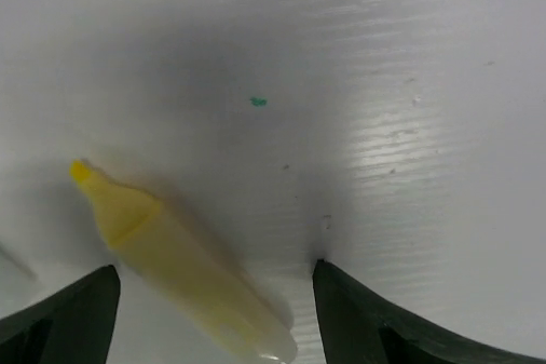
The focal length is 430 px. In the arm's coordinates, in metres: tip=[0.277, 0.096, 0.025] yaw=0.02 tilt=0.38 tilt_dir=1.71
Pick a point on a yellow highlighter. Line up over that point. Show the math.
Yellow highlighter: pixel (150, 239)
Going straight down, the gripper lands at: (215, 273)
Error right in the picture ≈ -0.021 m
Error up in the picture ≈ 0.017 m
Picture right, in the arm's axes = (cos(yaw), sin(yaw)) = (cos(0.02), sin(0.02)) = (1.000, 0.020)
Picture up, in the arm's axes = (-sin(yaw), cos(yaw)) = (-0.020, 1.000)
Move = error right × picture right + error up × picture up = -0.021 × (1.000, 0.020) + 0.017 × (-0.020, 1.000) = (-0.021, 0.017) m
Target = tip + move = (0.277, 0.096) + (-0.021, 0.017) = (0.256, 0.113) m
Length of the move = √((-0.021)² + 0.017²) = 0.027 m
Lined up before the move (within 0.02 m)? 0.027 ≥ 0.02, so no
